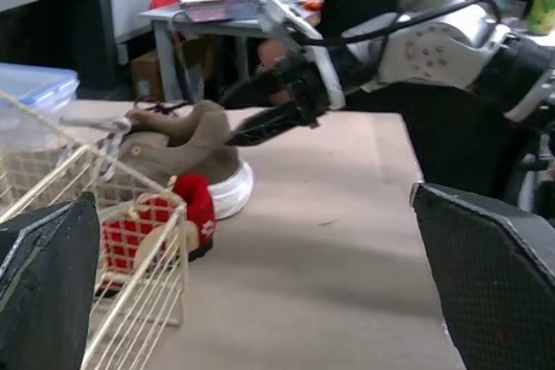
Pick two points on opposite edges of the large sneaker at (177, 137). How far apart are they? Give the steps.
Actual span: about 14.5 cm
Edges: (133, 111), (253, 183)
Apparent span = sqrt((253 - 133)^2 + (183 - 111)^2) = 140 px
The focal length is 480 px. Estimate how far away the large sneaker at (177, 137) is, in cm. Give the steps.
Depth = focal length * actual span / apparent span = 480 * 14.5 / 140 = 49.7 cm
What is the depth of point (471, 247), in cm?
8.0
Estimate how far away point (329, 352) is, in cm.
33.4
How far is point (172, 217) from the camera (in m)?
0.319
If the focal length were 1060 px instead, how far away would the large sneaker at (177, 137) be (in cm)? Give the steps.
Depth = focal length * actual span / apparent span = 1060 * 14.5 / 140 = 109.8 cm
